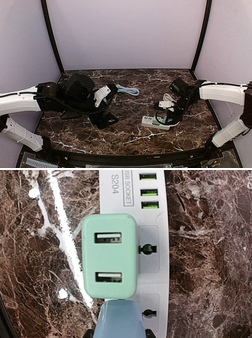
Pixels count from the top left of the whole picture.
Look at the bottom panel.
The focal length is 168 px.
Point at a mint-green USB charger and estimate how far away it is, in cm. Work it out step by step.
Position in the image: (109, 256)
Edges: (110, 214), (110, 298)
Span in pixels = 298 - 214 = 84 px
True span ≈ 3.9 cm
Distance = focal length × true span / span in pixels = 168 × 3.9 / 84 = 7.8 cm
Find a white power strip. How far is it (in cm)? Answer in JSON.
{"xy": [127, 178], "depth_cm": 11.4}
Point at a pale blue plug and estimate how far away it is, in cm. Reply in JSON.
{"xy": [119, 327], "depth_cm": 7.7}
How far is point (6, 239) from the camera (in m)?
0.163
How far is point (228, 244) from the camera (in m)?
0.138
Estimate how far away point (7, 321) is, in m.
0.174
